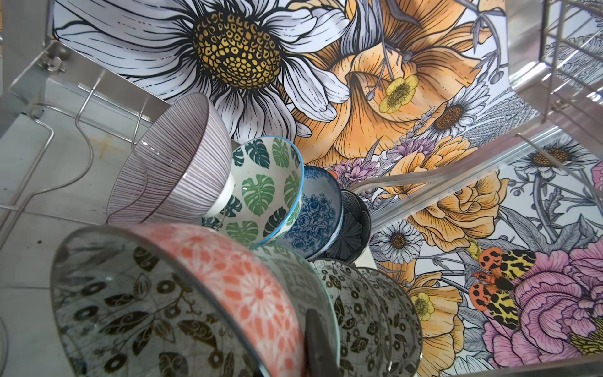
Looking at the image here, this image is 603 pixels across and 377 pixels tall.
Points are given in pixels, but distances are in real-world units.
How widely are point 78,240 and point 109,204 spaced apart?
11.4cm

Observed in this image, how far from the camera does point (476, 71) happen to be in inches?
13.56

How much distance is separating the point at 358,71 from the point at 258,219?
0.245m

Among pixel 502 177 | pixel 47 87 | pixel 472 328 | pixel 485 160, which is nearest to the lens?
pixel 47 87

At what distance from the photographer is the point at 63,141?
19.1 cm

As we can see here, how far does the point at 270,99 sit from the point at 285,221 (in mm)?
210

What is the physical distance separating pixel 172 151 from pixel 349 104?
0.892 ft

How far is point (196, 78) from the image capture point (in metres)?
0.273

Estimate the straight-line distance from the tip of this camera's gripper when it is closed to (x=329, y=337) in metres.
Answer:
0.037

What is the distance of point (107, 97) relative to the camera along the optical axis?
20.0 cm

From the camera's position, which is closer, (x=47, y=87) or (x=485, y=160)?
(x=47, y=87)

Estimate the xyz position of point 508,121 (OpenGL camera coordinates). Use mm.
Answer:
(458, 157, -453)

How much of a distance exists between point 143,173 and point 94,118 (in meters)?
0.084

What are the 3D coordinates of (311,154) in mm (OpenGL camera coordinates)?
(32, 83, -417)

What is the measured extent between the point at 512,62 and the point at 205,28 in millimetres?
333

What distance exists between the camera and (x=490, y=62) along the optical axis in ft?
1.107

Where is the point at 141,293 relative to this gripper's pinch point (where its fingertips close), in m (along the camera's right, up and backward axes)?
(-0.078, 0.005, -0.014)

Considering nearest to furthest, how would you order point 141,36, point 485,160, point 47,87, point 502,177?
point 47,87
point 141,36
point 485,160
point 502,177

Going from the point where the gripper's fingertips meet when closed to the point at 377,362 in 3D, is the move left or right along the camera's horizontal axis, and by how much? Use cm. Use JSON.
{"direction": "right", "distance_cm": 7.2}

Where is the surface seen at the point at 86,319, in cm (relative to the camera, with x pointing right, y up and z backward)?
(-9.8, -5.2, -9.8)

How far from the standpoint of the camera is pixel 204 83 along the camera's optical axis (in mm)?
279

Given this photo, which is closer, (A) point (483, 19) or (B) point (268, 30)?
(B) point (268, 30)

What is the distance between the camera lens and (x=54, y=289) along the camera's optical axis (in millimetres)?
85

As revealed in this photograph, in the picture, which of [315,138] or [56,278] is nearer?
[56,278]

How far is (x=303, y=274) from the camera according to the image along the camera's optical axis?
14.3 cm

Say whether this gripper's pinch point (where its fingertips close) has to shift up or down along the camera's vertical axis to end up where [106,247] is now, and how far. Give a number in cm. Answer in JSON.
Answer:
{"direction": "up", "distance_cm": 3.3}

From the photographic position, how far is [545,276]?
419mm
